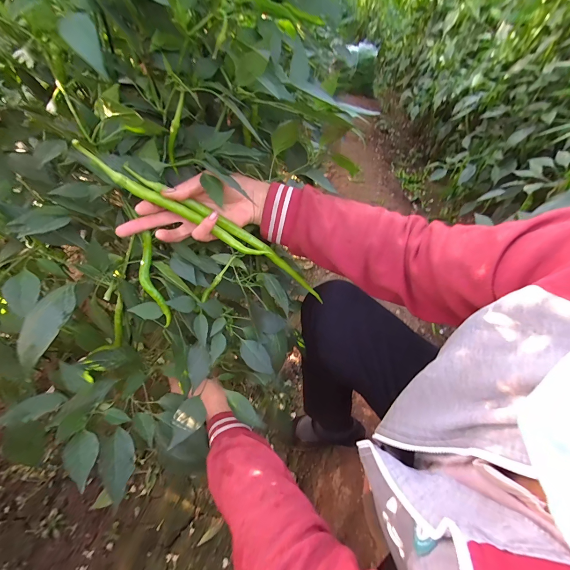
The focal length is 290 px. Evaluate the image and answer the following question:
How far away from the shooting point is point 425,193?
1.813 meters

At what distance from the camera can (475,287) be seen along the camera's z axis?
295 millimetres

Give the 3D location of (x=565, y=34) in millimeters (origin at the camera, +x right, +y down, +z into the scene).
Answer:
(731, -653, 762)

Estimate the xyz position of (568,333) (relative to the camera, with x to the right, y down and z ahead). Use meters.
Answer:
(0.203, 0.035, 0.210)

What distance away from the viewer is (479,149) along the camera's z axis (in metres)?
1.095

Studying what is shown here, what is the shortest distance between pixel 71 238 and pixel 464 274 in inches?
18.75

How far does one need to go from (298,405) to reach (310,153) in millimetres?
767

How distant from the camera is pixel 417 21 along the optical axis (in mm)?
1564

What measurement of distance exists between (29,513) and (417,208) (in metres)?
2.061

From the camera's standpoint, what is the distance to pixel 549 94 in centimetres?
81.4

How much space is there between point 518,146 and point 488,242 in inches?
33.64

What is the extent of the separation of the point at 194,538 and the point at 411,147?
2673 millimetres

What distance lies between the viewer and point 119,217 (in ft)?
1.286

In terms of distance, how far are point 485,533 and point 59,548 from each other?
37.45 inches

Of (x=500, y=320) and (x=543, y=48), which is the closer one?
(x=500, y=320)

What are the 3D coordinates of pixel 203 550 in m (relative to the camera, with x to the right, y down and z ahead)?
(-0.193, 0.628, 0.690)

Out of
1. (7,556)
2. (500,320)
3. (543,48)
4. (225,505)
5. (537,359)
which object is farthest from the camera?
(543,48)

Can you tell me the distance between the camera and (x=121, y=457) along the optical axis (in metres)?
0.340

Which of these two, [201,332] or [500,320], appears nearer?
[500,320]

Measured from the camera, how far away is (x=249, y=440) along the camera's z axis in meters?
0.384

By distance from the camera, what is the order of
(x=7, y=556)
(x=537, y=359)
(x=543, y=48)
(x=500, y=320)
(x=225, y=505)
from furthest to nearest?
(x=543, y=48) → (x=7, y=556) → (x=225, y=505) → (x=500, y=320) → (x=537, y=359)

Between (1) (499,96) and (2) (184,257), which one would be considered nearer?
(2) (184,257)

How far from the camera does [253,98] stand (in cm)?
33.9
